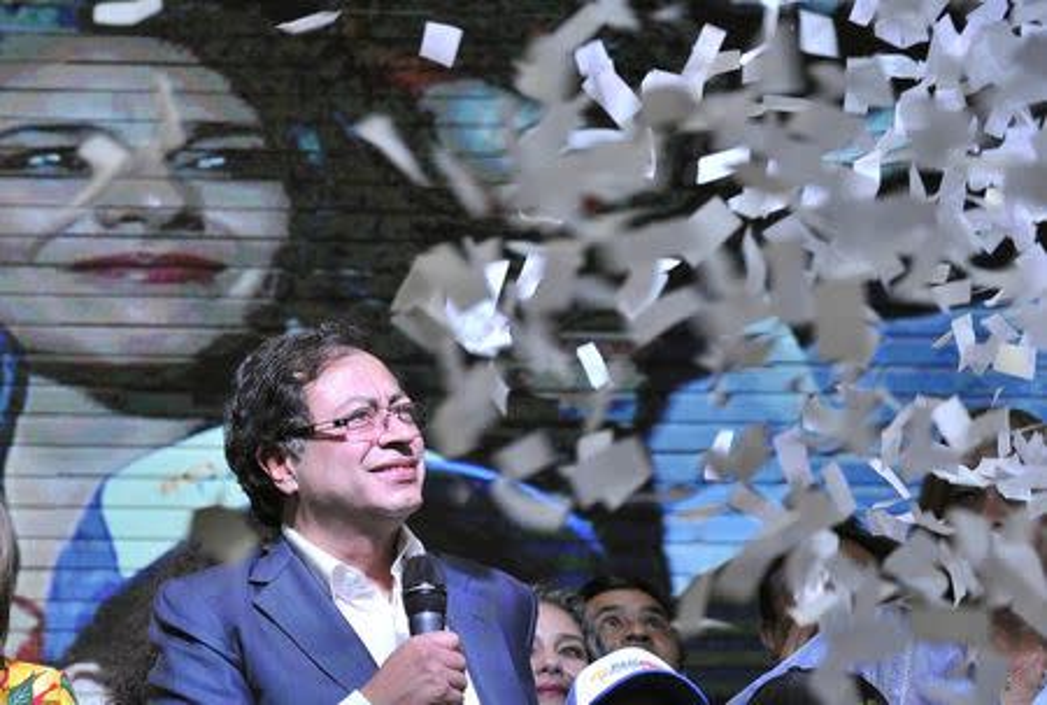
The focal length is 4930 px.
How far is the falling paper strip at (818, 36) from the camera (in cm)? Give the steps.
Endpoints: (818, 13), (818, 56)
Physical size ≈ 5.5 cm
Size in pixels = 56 - 13 = 43 px
Depth = focal length * physical size / size in pixels = 4930 * 5.5 / 43 = 630.6 cm
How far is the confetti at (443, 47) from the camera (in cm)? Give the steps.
Endpoints: (446, 23), (434, 63)
Physical size ≈ 5.3 cm
Size in pixels = sqrt((446 - 434)^2 + (63 - 23)^2) = 42 px
Depth = focal length * physical size / size in pixels = 4930 * 5.3 / 42 = 622.1 cm
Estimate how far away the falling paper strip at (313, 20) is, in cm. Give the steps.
Endpoints: (278, 29), (341, 10)
Physical size ≈ 9.5 cm
Size in pixels = sqrt((341 - 278)^2 + (29 - 10)^2) = 66 px
Depth = focal length * physical size / size in pixels = 4930 * 9.5 / 66 = 709.6 cm
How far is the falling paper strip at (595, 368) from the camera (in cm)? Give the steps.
Endpoints: (583, 344), (603, 387)
Physical size ≈ 6.0 cm
Size in pixels = sqrt((603 - 583)^2 + (387 - 344)^2) = 47 px
Depth = focal length * physical size / size in pixels = 4930 * 6.0 / 47 = 629.4 cm
